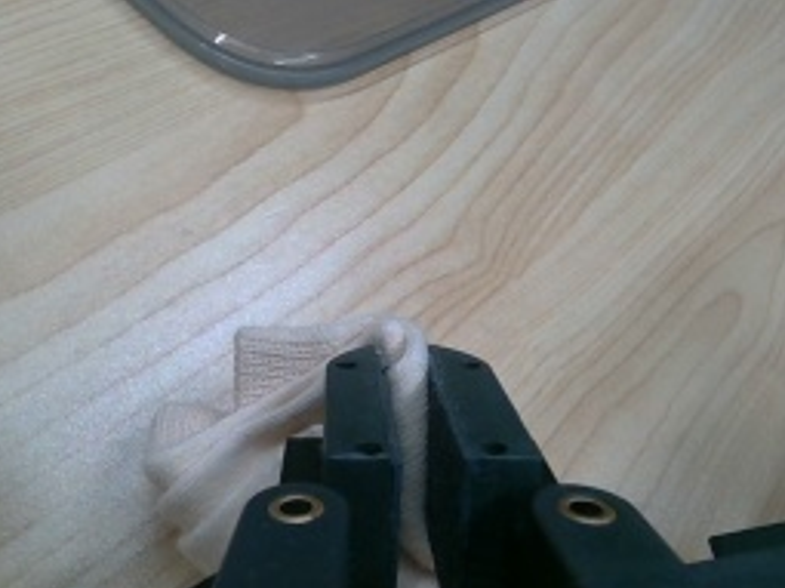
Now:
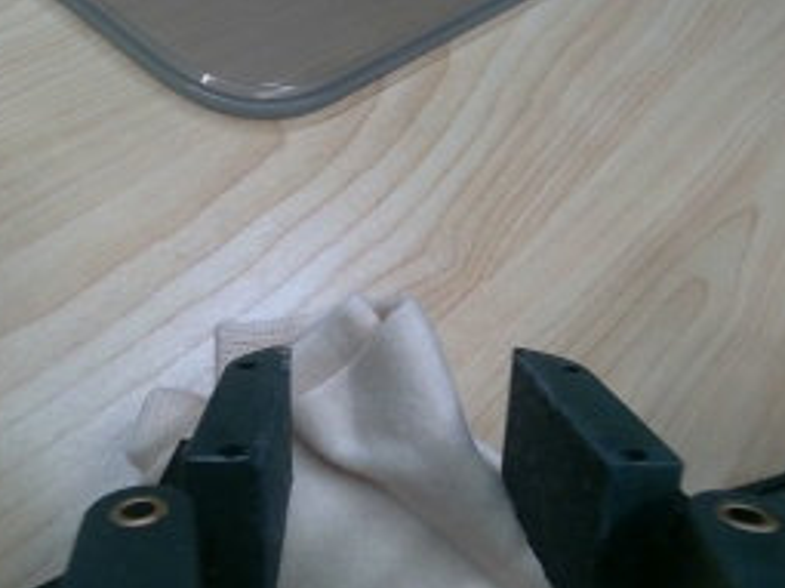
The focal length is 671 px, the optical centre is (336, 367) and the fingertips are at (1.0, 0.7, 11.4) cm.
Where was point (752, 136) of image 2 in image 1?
out of view
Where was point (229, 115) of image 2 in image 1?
[244, 81]
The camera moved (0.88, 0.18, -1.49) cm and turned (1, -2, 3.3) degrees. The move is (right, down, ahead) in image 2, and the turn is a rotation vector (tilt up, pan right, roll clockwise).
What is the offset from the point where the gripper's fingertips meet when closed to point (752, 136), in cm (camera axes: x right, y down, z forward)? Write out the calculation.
Same point in image 1: out of view, so can't triangulate
Depth ≈ 25.4 cm
Right of the camera ≈ 16.0 cm
Down from the camera ≈ -8.8 cm
From the fingertips = (right, down, depth) − fingertips = (16.0, -8.8, 25.4) − (1.0, 0.7, 11.4) = (15.0, -9.5, 14.0) cm
Between the fingers? no
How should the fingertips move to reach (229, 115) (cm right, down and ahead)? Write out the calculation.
Same point in image 1: (244, 81)
Lens distortion: small
With the camera's turn undone = (244, 81) rotated by (-1, 2, -3.3) degrees = (253, 101)
Parallax in x = 253 − 229 = 24 px
Pixels from centre = 253 − 336 = -83 px
Depth = (focal length × move right − pixels from centre × move ahead) ÷ parallax = (671 × 0.88 − (-83) × (-1.49)) ÷ 24 = (590.48 − 123.67) ÷ 24 = 466.81 ÷ 24 = 19.5 cm
Right of the camera = (x − centre x) × depth ÷ focal length = (229 − 336) × 19.5 ÷ 671 = -3.1 cm
Down from the camera = (y − centre y) × depth ÷ focal length = (115 − 367) × 19.5 ÷ 671 = -7.3 cm
From the fingertips = (right, down, depth) − fingertips = (-3.1, -7.3, 19.5) − (1.0, 0.7, 11.4) = (-4.1, -8.0, 8.1) cm
Between the fingers? no
